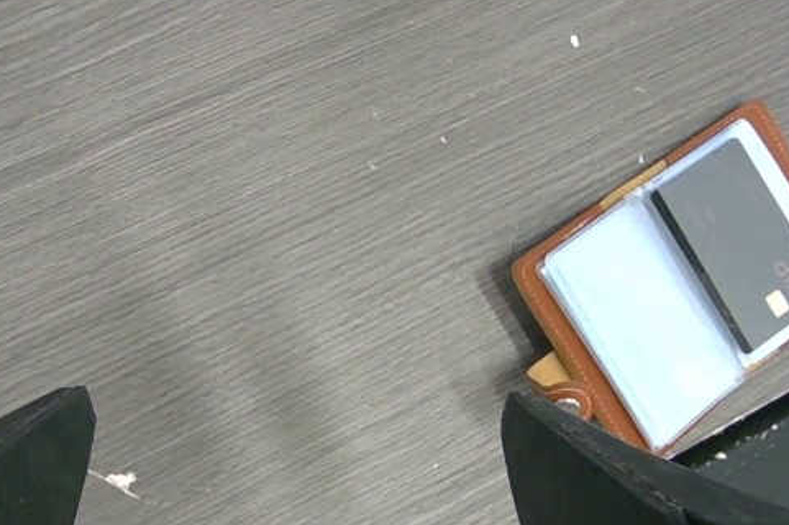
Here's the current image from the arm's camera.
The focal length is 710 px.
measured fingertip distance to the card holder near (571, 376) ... 18 cm.
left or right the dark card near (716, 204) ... Right.
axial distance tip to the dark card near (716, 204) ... 16 cm.
